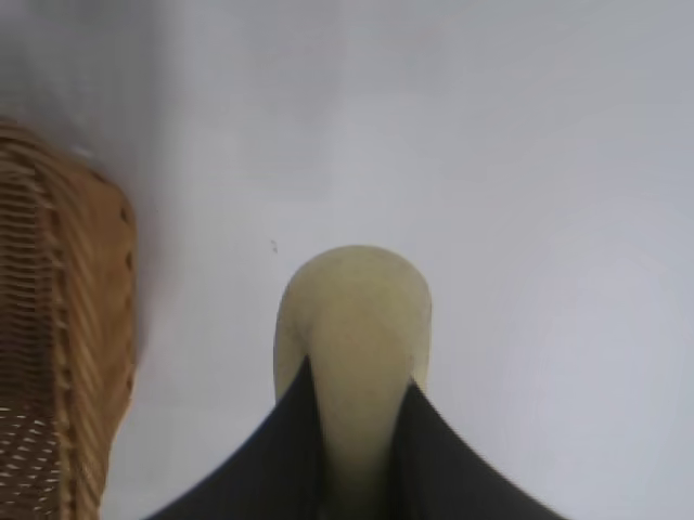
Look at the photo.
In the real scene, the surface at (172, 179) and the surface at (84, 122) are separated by 5.1 centimeters, point to point.
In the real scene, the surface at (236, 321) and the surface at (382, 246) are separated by 8.3 centimeters, point to point.
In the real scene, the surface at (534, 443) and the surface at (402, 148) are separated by 15.2 centimeters, point to point.
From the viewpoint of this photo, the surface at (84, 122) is 26.9 centimeters away.
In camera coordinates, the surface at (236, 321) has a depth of 27.8 centimeters.
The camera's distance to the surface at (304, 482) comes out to 7.2 centimeters.
